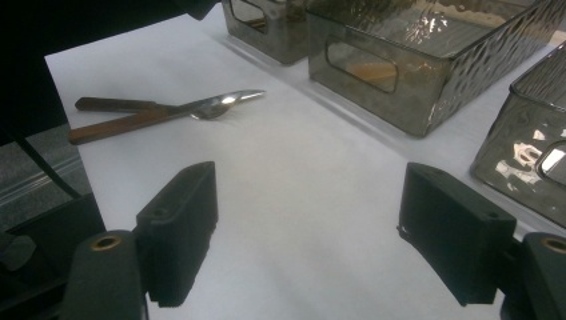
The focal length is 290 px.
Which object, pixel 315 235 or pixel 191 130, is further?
pixel 191 130

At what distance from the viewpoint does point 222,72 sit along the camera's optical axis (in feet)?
1.20

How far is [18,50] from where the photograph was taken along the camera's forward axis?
1043 millimetres

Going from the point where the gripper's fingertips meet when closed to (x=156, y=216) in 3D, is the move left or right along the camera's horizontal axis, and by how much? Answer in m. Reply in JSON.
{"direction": "left", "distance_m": 0.038}

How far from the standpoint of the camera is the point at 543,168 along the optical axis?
17.7cm

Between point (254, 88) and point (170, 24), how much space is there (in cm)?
26.2

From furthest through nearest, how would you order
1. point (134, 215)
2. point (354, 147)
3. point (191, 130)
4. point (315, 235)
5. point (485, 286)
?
point (191, 130) → point (354, 147) → point (134, 215) → point (315, 235) → point (485, 286)

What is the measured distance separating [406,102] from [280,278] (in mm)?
171

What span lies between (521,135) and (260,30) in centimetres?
29.8

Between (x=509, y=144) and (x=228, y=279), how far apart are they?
200mm

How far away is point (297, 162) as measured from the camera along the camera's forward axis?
0.25 m

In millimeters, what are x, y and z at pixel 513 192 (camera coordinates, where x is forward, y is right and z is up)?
(200, 160, -23)

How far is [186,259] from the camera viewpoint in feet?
0.24

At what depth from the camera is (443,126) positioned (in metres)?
0.26

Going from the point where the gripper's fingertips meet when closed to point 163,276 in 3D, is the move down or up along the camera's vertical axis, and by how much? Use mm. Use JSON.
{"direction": "down", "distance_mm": 21}

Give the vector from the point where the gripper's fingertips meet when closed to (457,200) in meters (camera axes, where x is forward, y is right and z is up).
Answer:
(-0.038, 0.036, -0.004)

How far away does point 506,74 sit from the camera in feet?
1.01

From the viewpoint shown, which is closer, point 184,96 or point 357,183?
point 357,183

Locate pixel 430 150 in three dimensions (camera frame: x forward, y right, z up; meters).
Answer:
(0.246, 0.126, 0.009)

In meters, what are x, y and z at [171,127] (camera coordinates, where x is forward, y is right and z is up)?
(0.298, -0.114, 0.034)

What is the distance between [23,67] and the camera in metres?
1.08

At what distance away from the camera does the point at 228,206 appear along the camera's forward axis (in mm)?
224

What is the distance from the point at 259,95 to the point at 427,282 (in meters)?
0.24

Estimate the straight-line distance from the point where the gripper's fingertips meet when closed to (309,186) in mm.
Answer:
120

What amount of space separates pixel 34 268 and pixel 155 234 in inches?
12.29

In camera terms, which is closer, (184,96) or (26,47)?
(184,96)

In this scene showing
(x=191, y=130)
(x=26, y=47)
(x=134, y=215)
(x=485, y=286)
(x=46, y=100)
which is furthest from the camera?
(x=46, y=100)
